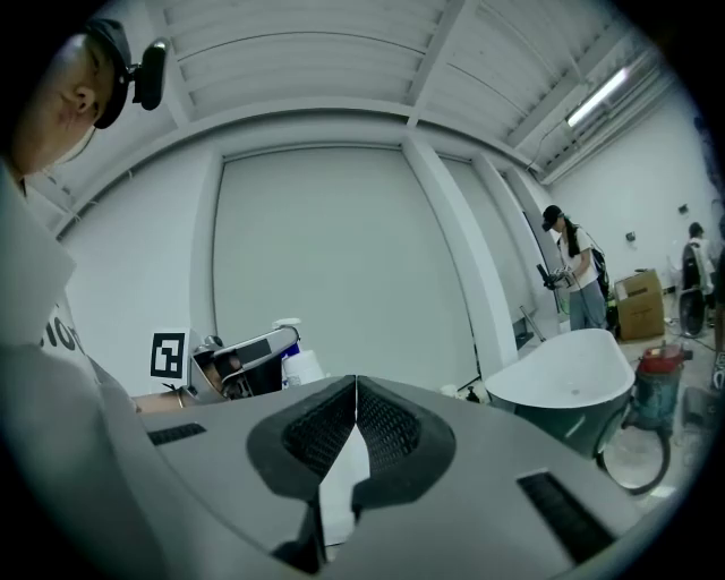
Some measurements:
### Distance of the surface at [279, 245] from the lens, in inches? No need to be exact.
About 36 inches.

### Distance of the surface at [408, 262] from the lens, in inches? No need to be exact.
About 41 inches.

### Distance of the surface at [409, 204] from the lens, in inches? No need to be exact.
About 46 inches.

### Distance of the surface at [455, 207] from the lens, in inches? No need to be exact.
About 41 inches.

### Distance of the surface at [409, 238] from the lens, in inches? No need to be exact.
About 43 inches.

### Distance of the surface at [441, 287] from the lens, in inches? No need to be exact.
About 42 inches.

